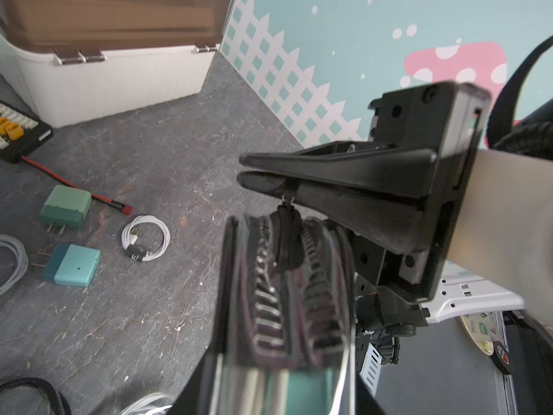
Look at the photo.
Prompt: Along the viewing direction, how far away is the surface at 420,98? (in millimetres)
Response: Approximately 106mm.

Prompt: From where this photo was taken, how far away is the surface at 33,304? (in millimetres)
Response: Approximately 266mm.

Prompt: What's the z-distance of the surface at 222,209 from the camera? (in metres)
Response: Approximately 0.453m.

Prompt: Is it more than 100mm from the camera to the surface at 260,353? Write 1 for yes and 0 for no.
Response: 0

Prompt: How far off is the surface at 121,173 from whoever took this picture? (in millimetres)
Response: Approximately 383mm.

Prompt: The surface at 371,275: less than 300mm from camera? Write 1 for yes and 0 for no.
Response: 1

